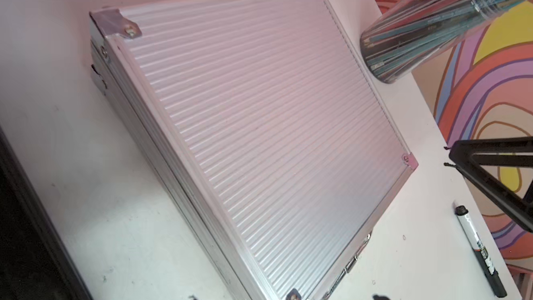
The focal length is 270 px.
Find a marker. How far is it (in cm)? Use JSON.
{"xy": [490, 273], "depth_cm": 40.5}
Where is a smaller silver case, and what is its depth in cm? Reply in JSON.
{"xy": [233, 78], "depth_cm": 18.4}
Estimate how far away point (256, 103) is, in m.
0.190
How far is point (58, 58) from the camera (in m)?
0.182
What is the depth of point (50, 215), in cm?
16.0
